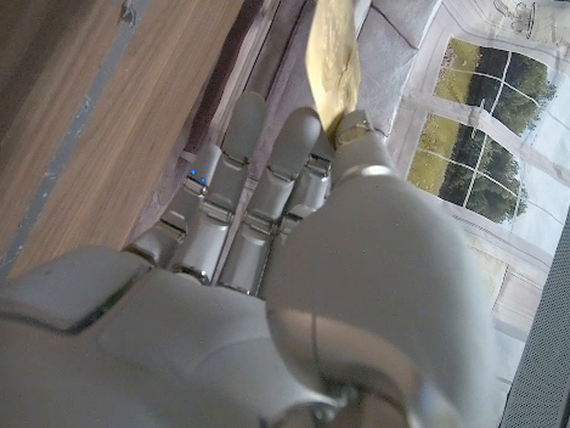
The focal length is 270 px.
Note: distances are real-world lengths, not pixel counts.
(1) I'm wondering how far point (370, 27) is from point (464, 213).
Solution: About 39.5 cm
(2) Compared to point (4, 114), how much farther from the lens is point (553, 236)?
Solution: About 48.8 cm
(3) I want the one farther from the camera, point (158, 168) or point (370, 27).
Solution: Point (370, 27)
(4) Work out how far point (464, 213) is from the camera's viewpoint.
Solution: About 57.8 cm
